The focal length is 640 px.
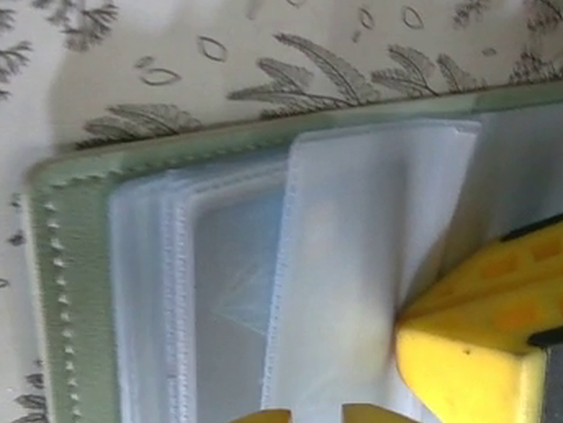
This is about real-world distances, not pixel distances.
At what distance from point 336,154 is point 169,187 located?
36 mm

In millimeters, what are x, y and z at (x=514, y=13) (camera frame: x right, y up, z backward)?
(56, 48, -151)

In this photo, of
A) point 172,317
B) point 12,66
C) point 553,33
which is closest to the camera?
point 12,66

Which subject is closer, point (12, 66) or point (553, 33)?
point (12, 66)

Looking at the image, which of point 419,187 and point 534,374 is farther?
point 419,187

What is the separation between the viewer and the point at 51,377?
0.105 m

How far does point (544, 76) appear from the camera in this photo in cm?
16.6

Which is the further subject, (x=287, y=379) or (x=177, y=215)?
(x=287, y=379)

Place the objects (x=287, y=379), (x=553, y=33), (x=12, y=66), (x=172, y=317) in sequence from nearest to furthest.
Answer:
(x=12, y=66) → (x=172, y=317) → (x=287, y=379) → (x=553, y=33)

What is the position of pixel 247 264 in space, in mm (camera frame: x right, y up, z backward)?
(-6, -10, -119)

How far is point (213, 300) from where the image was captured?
4.59 inches

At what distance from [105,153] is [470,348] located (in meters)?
0.079

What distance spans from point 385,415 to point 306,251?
0.045 metres

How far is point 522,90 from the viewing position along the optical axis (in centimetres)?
16.1

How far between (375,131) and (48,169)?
0.211 feet

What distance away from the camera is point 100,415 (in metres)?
0.111

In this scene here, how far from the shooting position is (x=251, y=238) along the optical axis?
0.117 metres

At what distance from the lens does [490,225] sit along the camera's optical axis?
16.8 cm

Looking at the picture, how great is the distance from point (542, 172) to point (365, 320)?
0.245 feet

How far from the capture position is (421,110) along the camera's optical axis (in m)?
0.140

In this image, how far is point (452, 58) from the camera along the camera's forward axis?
142 millimetres

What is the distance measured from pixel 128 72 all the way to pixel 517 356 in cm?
8.4

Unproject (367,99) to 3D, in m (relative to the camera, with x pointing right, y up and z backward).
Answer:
(0.018, 0.023, -0.130)
